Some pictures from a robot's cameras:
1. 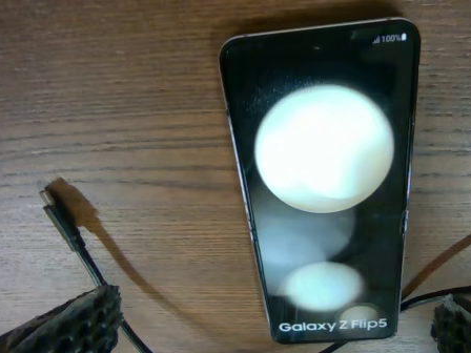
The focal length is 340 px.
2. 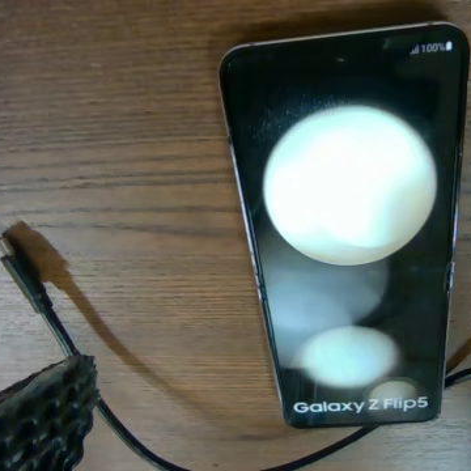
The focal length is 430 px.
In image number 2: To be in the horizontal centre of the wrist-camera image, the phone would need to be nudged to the left.
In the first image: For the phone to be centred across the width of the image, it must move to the left.
